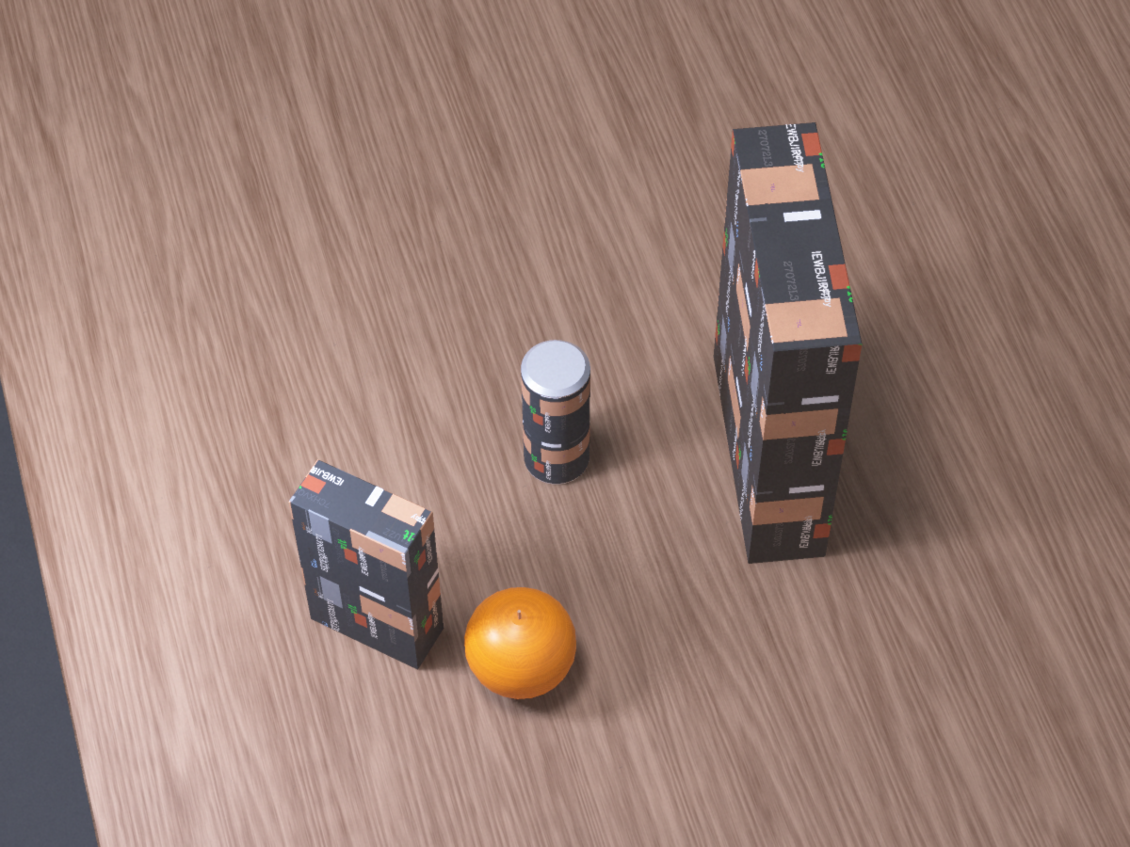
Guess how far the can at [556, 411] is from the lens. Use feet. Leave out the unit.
6.1
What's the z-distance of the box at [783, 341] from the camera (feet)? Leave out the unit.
5.5
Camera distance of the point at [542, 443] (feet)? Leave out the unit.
6.2
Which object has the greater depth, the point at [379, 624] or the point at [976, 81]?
point at [976, 81]
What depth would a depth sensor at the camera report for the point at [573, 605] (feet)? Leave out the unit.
6.2
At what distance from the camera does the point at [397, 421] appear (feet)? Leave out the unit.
6.5
